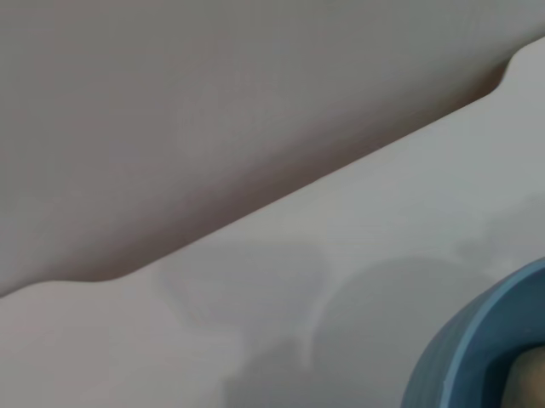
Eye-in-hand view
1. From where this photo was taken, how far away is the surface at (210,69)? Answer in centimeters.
~26cm
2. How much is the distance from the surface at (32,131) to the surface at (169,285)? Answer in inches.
~5in
